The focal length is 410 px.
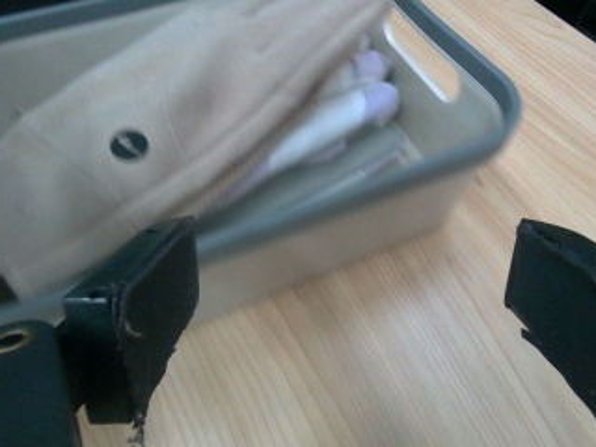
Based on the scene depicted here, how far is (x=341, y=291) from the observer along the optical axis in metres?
0.23

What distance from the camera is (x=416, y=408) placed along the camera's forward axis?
0.20 m

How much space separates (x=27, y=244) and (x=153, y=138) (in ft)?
0.21

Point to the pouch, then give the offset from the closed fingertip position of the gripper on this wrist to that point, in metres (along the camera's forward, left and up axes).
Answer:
(105,159), offset (0.057, 0.092, 0.033)

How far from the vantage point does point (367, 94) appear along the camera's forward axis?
234 mm

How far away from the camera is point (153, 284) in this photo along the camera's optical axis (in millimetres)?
73

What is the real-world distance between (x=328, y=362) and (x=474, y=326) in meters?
0.08

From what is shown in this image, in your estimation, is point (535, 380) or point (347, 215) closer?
point (347, 215)

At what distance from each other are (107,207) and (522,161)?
0.27 metres

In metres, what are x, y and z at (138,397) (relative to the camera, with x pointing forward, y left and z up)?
(0.068, 0.026, -0.029)

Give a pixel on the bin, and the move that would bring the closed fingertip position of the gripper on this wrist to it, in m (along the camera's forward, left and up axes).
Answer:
(356,200), offset (0.053, -0.011, 0.016)

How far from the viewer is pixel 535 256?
0.08m

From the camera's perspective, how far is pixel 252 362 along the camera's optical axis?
21.3 centimetres

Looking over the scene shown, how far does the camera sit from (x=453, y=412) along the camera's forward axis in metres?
0.20

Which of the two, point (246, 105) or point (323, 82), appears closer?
point (246, 105)

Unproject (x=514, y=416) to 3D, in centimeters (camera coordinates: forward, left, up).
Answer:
(19.4, -10.7, -9.5)

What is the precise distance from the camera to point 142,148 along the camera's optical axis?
0.575 ft

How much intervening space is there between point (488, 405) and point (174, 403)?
6.19 inches

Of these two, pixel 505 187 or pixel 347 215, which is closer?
pixel 347 215
